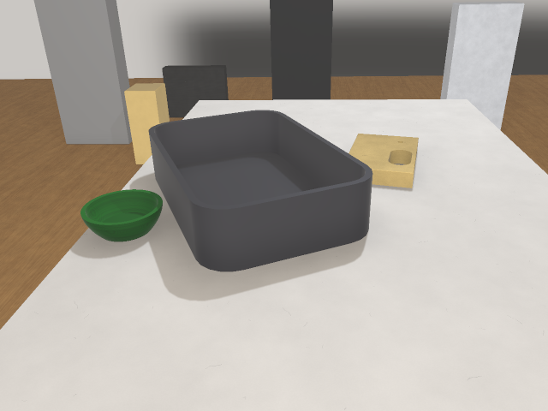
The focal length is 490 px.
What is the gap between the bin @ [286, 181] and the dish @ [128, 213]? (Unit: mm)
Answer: 11
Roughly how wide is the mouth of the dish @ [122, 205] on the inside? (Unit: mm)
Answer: 70
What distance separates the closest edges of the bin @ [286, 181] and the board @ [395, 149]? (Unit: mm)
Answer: 29
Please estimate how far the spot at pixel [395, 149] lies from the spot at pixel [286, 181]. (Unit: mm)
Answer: 155
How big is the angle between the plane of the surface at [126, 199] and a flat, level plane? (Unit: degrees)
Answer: 70
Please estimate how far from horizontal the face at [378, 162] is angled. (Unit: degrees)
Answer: 0
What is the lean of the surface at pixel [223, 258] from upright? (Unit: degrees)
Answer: 0
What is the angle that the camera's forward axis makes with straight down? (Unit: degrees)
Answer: 63
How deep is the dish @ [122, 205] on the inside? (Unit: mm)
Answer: 21
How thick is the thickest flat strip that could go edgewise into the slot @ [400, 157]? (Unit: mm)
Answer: 27
